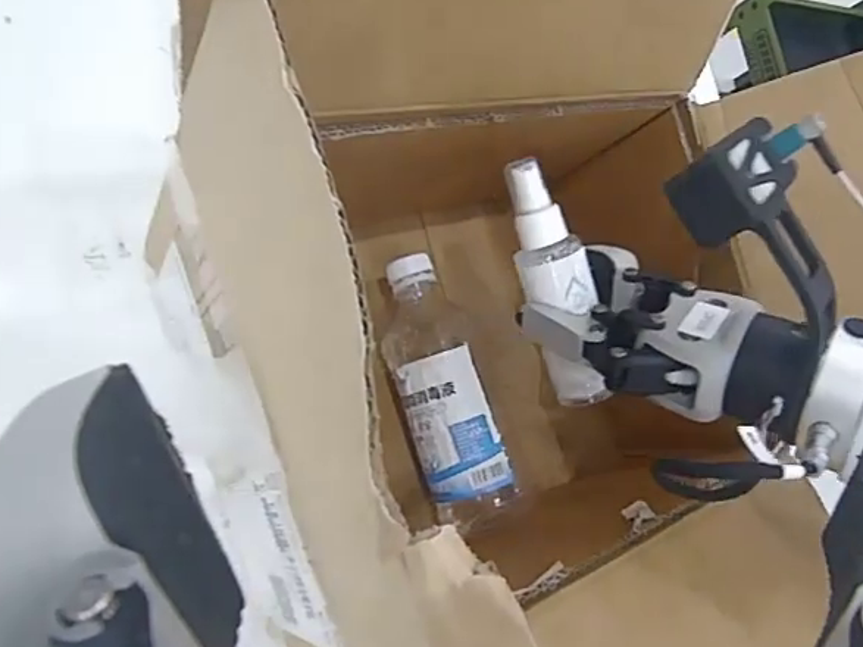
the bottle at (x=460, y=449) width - 2.1 in
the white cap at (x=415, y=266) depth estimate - 17.7 in
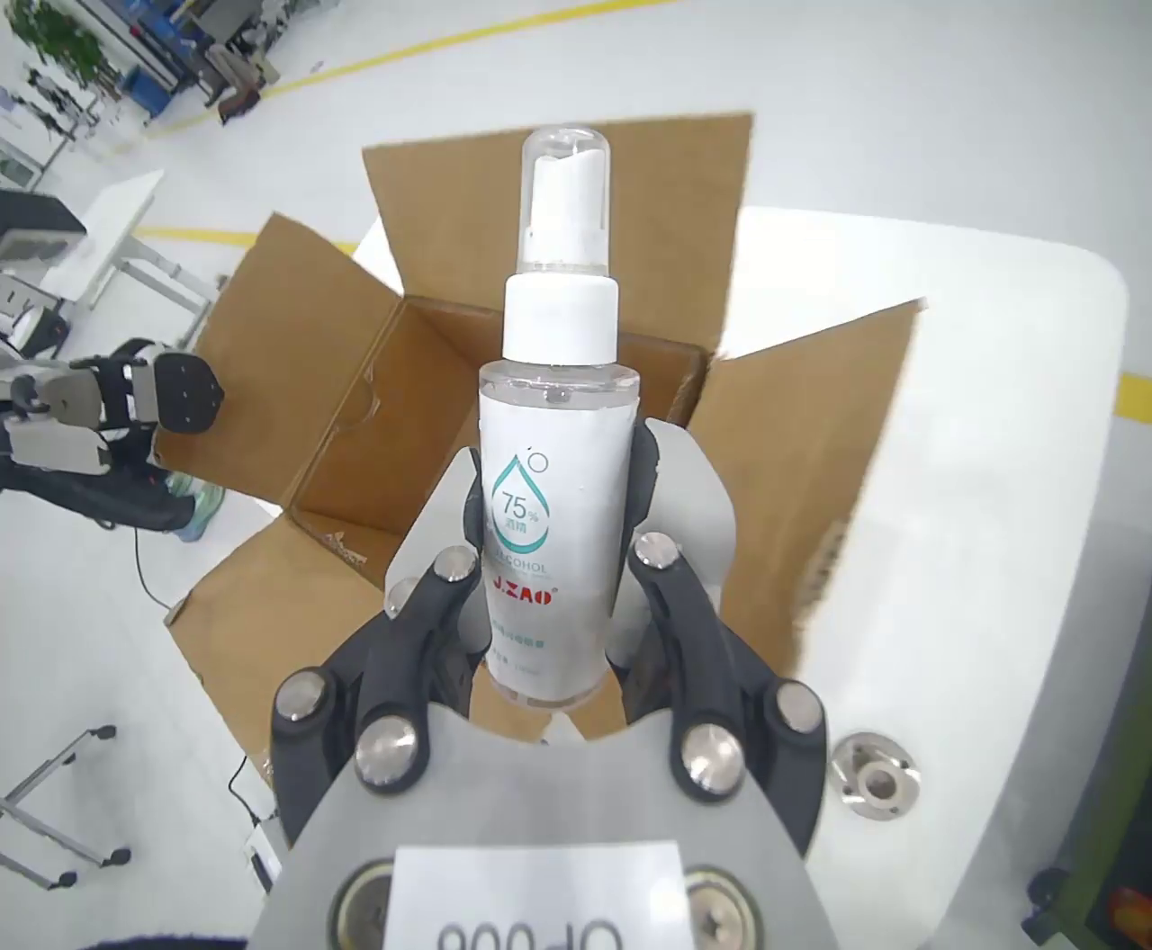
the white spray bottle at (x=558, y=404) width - 1.3 in
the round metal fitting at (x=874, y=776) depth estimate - 10.7 in
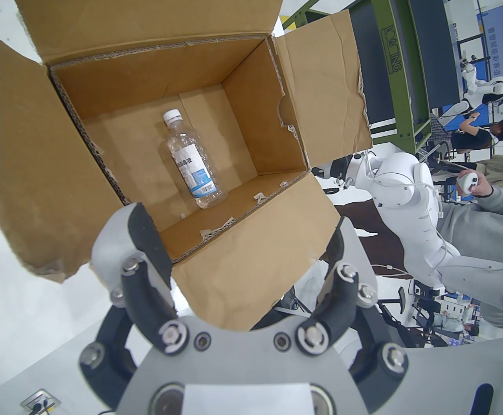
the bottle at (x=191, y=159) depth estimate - 12.9 in
